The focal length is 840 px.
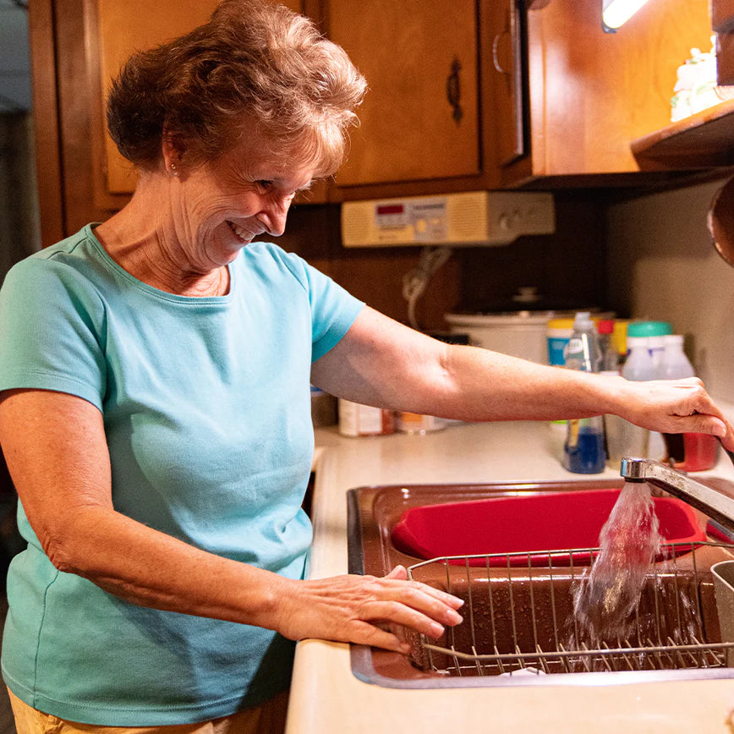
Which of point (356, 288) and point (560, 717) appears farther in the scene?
point (356, 288)

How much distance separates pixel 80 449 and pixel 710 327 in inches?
47.0

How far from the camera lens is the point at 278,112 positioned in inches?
35.0

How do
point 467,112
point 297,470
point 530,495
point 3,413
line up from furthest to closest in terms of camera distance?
point 467,112 → point 530,495 → point 297,470 → point 3,413

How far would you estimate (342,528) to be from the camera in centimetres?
118

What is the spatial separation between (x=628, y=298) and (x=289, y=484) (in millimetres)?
1432

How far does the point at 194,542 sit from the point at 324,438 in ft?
3.25

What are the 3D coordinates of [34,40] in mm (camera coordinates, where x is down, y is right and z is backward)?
(-906, -923, -2336)

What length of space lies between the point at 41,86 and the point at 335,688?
2135mm

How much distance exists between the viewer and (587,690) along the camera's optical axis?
67 centimetres

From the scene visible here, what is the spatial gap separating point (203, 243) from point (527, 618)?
1.89 feet

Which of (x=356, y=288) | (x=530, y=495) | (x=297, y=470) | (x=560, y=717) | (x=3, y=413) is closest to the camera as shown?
(x=560, y=717)

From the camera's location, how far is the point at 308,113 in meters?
0.91

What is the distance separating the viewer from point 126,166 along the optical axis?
2.17 metres

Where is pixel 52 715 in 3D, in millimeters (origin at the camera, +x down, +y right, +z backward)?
(382, -345, -921)

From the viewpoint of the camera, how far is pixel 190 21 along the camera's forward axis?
7.02 ft

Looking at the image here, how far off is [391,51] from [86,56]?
816mm

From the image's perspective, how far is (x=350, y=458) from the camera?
1.67m

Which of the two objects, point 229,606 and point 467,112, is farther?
point 467,112

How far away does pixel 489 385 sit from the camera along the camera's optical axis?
1.19 meters

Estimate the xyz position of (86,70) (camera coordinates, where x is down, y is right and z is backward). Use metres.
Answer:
(-0.81, -0.77, -2.31)

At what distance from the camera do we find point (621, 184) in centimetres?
188

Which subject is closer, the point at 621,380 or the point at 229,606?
the point at 229,606
